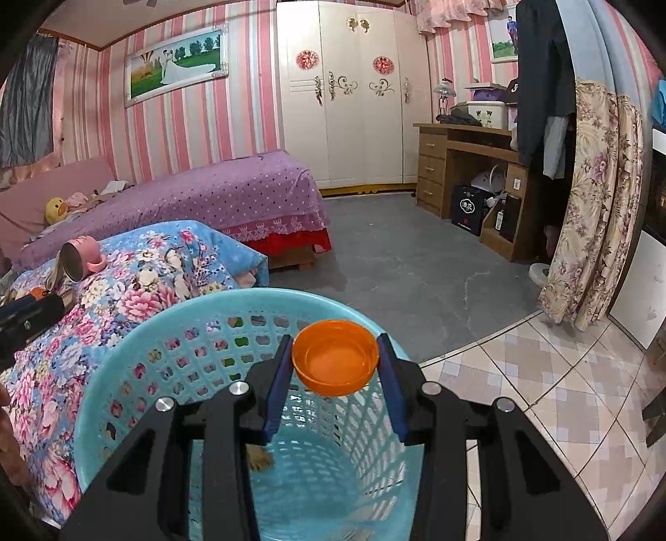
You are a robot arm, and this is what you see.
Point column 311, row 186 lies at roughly 100 centimeters from the camera.
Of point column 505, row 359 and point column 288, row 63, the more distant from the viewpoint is point column 288, row 63.
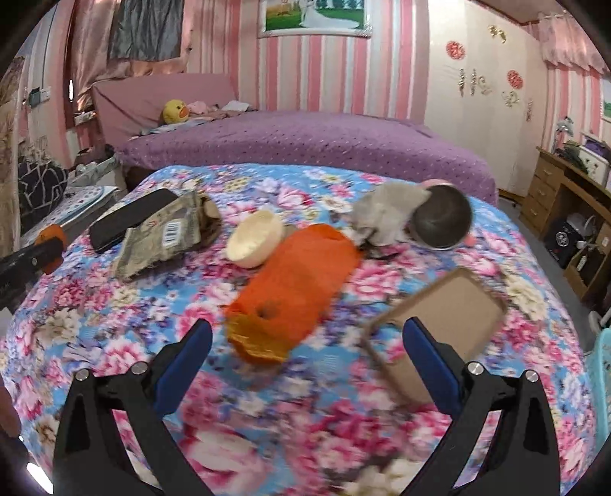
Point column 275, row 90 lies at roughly 237 centimeters from the camera.
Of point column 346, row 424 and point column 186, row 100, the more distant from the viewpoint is point column 186, row 100.
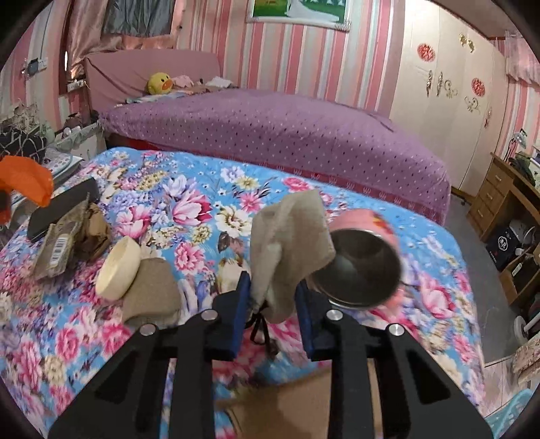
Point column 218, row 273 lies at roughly 18 centimeters from the camera.
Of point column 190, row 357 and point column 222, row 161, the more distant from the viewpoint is point column 222, row 161.
